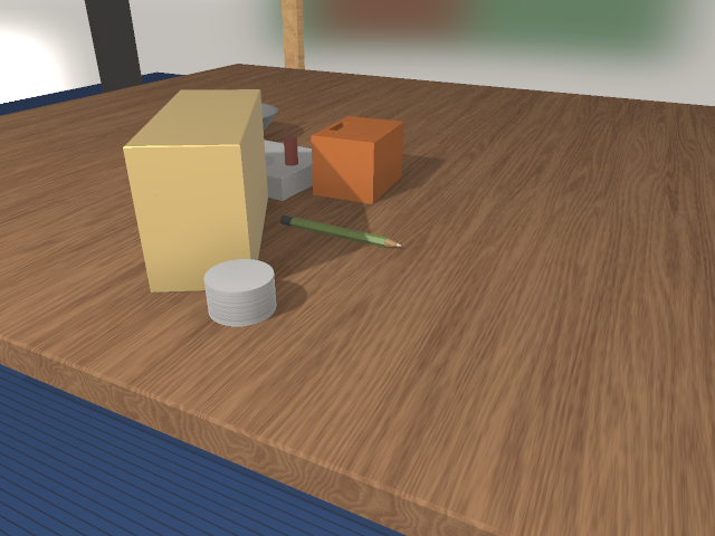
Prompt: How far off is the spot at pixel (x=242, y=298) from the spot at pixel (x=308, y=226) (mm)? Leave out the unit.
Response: 167

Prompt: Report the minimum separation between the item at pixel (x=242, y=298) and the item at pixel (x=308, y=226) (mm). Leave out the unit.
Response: 116

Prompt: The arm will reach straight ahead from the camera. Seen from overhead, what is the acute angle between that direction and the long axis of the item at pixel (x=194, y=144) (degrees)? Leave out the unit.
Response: 5

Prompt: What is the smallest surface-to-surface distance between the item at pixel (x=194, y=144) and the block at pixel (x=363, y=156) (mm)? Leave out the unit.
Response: 50

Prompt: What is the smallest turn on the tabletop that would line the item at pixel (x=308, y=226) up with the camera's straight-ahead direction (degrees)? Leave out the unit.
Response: 63

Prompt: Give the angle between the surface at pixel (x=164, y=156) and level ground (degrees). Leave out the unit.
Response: 90

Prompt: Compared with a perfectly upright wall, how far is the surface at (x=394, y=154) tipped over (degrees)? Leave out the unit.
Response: 0

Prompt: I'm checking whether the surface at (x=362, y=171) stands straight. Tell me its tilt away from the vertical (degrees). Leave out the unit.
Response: 0

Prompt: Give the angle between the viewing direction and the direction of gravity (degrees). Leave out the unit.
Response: 62

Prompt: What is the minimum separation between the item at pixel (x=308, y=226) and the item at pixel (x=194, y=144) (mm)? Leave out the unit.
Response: 16

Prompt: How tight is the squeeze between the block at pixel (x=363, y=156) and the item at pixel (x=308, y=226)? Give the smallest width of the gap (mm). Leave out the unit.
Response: 81

